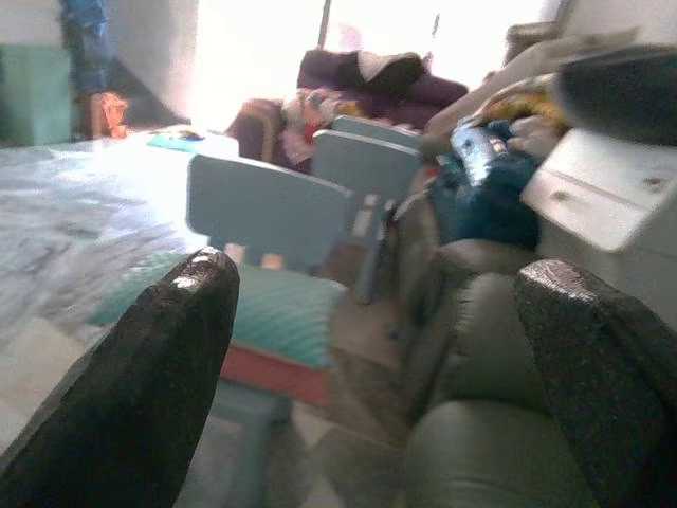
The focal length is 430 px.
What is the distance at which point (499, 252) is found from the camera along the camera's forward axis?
985mm

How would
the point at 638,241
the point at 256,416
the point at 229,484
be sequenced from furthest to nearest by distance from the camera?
the point at 229,484 > the point at 256,416 > the point at 638,241

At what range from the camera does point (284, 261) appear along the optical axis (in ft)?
3.39

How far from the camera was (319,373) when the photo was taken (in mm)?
816

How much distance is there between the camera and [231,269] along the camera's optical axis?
97mm

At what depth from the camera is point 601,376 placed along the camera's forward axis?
0.07 metres

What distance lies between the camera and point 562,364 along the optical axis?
8.2 centimetres

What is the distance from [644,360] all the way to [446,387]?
0.78 meters

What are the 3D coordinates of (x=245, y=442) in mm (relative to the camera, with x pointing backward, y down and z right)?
(-886, 401, -197)

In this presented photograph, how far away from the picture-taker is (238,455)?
2.984ft

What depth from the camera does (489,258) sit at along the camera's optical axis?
0.95 metres

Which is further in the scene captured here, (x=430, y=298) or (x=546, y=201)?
(x=430, y=298)

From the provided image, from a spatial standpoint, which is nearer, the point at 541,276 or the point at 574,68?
the point at 541,276

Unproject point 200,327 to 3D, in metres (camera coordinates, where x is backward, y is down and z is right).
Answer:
(-0.077, 0.014, -0.025)

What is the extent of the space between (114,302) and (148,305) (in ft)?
2.82

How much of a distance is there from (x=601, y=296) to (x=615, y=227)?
32.25 inches

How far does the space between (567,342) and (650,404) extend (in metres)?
0.02

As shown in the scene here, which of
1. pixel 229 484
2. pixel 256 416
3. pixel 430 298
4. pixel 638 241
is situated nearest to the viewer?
pixel 638 241

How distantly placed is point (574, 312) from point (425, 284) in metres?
1.12

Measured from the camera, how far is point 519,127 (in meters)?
1.23

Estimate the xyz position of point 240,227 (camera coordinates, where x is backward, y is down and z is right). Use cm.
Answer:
(-101.7, -5.1, -23.8)

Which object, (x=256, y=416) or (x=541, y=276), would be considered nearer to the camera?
(x=541, y=276)

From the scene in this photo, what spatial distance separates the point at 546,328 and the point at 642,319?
0.066 feet
